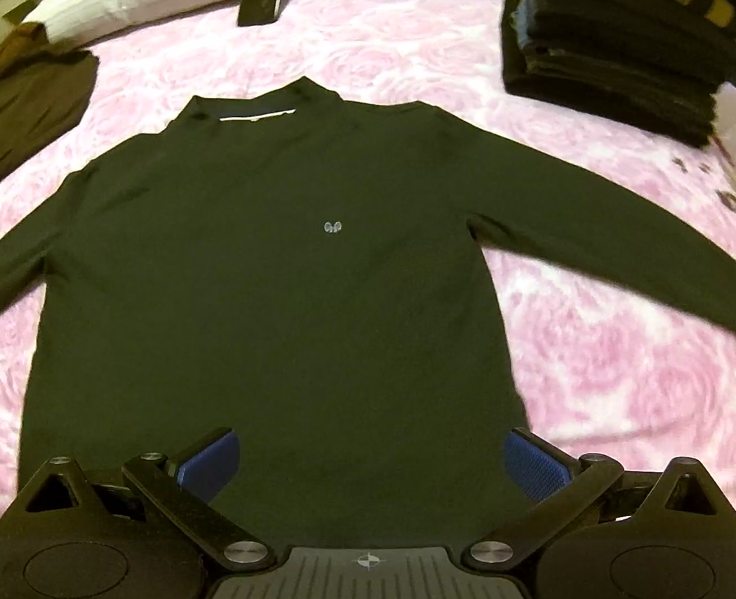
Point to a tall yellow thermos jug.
No tall yellow thermos jug in this image
Under 22 cm from the camera, the pink rose-patterned bed cover at (620, 347)? (yes/no)
No
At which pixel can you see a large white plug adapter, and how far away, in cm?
Large white plug adapter not found
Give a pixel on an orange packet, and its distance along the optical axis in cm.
Not found
